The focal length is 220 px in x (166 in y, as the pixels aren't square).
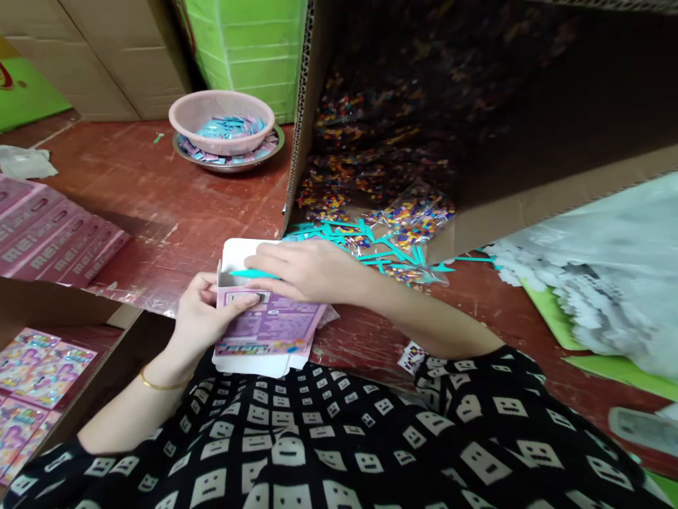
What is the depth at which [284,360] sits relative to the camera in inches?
15.10

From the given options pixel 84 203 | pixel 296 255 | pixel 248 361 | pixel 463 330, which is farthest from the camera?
pixel 84 203

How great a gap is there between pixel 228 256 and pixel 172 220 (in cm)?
39.9

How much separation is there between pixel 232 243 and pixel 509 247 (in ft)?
2.082

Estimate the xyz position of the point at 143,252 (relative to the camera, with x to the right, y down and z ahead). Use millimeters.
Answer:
(-447, -7, 415)

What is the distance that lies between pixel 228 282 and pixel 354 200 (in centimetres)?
47.8

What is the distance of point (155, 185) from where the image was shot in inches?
19.77

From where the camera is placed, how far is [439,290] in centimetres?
56.6

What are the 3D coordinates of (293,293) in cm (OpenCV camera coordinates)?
(-4.4, 4.8, 20.4)

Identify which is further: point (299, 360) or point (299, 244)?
point (299, 360)

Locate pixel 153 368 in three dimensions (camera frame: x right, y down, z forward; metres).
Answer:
(-0.196, 0.163, 0.198)

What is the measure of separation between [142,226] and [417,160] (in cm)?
67.7

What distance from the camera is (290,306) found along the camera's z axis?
25.4cm

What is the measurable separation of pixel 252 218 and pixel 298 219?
12.0 cm

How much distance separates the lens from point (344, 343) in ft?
1.473

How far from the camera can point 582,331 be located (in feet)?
1.720

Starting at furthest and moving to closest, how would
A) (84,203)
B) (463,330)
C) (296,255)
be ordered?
(84,203) > (463,330) > (296,255)

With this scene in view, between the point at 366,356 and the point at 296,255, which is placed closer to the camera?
the point at 296,255

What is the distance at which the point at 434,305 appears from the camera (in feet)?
0.833

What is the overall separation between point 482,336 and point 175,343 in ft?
1.089

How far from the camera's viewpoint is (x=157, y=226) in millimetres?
453

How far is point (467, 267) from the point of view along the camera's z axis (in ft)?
2.029
